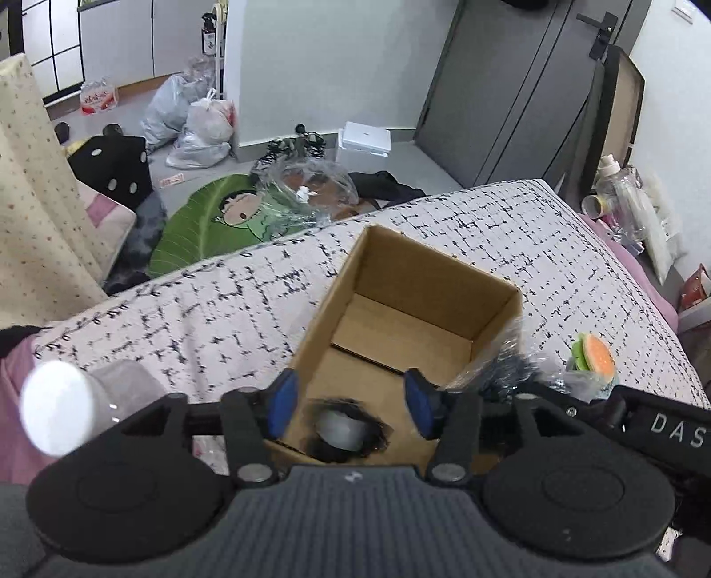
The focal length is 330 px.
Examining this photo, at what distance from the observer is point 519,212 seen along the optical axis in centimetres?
50.6

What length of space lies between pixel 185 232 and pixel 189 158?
38.7 centimetres

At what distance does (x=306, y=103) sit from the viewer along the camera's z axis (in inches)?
45.45

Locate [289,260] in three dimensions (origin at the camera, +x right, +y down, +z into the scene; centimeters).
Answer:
(-6.8, -3.9, 35.6)

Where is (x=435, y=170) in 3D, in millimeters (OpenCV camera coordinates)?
(399, -603, 1462)

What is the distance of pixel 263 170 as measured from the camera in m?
1.037

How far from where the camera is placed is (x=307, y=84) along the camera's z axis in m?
1.087

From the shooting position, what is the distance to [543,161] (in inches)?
40.90

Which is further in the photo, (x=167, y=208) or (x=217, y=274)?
(x=167, y=208)

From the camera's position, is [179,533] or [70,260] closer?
[179,533]

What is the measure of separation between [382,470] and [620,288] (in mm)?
623

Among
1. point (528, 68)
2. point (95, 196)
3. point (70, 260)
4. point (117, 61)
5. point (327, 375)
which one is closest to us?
point (327, 375)

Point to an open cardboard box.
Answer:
(491, 314)

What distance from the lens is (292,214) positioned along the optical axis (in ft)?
3.411

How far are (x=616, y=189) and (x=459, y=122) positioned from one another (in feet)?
2.941

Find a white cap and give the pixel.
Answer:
[58,407]

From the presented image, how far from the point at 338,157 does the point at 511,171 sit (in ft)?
2.336

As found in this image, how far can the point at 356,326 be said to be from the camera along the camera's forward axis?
12.95 inches

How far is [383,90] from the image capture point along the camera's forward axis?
1.265 meters
